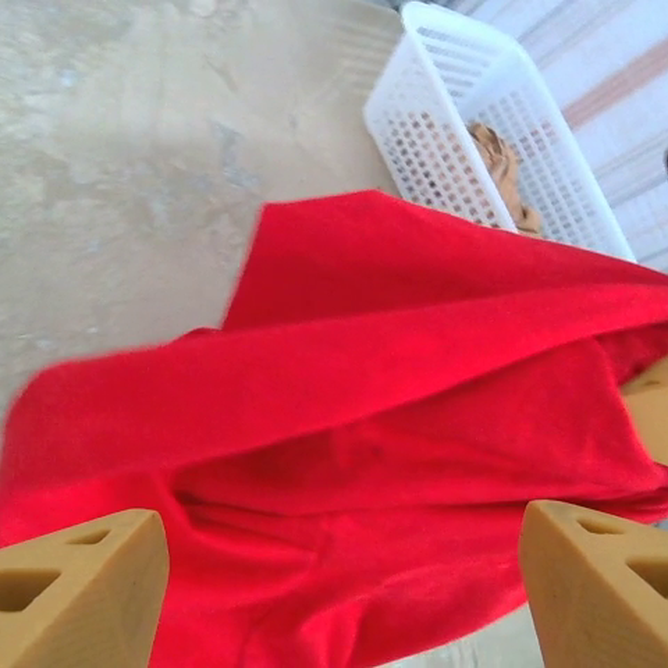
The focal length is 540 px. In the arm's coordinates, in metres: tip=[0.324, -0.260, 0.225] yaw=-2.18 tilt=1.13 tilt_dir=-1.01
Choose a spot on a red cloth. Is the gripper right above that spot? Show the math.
Red cloth: pixel (412, 369)
Spot straight below the gripper: (31, 596)
Error right in the image ≈ 0.045 m
Error up in the image ≈ 0.054 m
Image right, in the arm's axes = (cos(yaw), sin(yaw)) = (cos(-2.18), sin(-2.18)) = (-0.572, -0.820)
Image up, in the arm's axes = (-sin(yaw), cos(yaw)) = (0.820, -0.572)
Move = error right × image right + error up × image up = 0.045 × (-0.572, -0.820) + 0.054 × (0.820, -0.572) = (0.019, -0.068) m
Goal = tip + move = (0.324, -0.260) + (0.019, -0.068) = (0.343, -0.328) m
Distance to move = √(0.019² + (-0.068)²) = 0.071 m
Lined up (within 0.02 m)? 0.071 ≥ 0.02, so no
